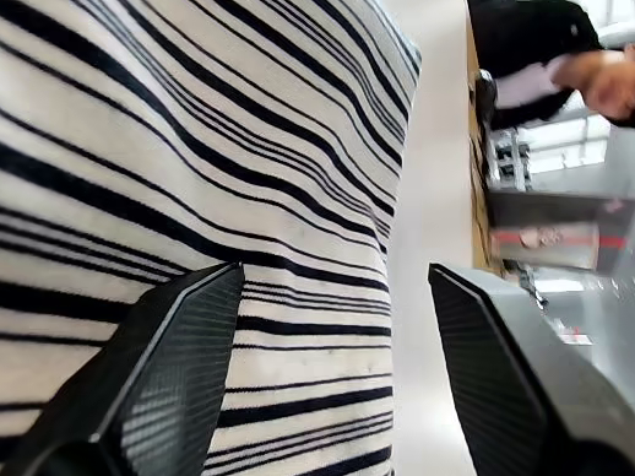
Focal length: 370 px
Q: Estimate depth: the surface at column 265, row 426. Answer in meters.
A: Depth: 0.112 m.
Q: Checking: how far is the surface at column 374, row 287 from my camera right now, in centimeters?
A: Depth: 17.3 cm.
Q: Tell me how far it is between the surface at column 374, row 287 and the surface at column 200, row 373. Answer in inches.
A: Around 4.2 in, point to point.
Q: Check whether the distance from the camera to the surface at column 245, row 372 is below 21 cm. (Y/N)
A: Y
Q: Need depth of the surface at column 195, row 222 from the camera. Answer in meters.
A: 0.103 m from the camera.
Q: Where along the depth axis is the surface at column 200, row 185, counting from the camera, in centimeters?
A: I'd say 10.6 cm.
